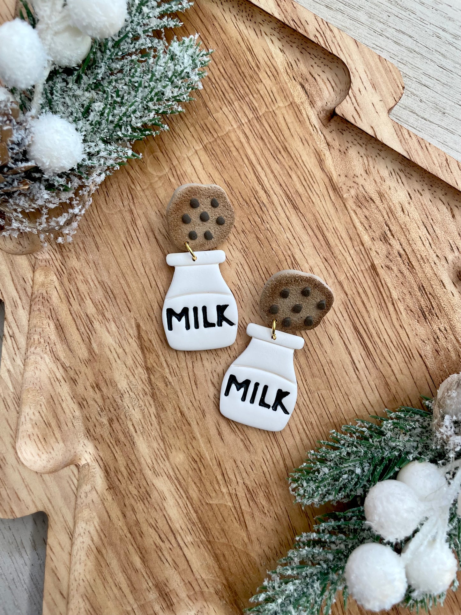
the point at (x=197, y=478) depth from viewpoint - 18.8 centimetres
the white pom pom at (x=375, y=576)/the point at (x=162, y=257) closer to camera - the white pom pom at (x=375, y=576)
the frosted pine sprig at (x=364, y=455) distance from viewpoint - 17.9 centimetres
the white milk bottle at (x=262, y=380) depth from viewpoint - 18.8 centimetres
